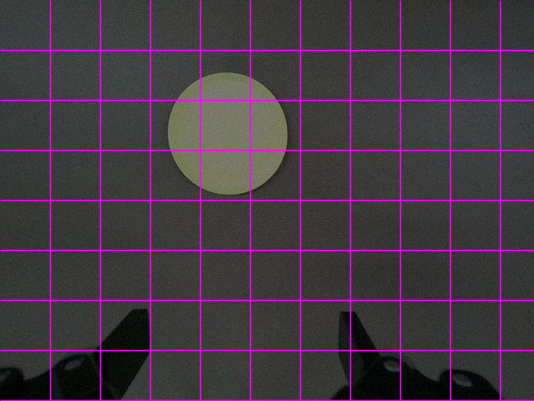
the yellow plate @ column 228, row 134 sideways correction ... Left: 5.0 centimetres.
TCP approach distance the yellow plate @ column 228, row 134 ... 36.2 centimetres.
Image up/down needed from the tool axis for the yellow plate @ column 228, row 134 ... Up.
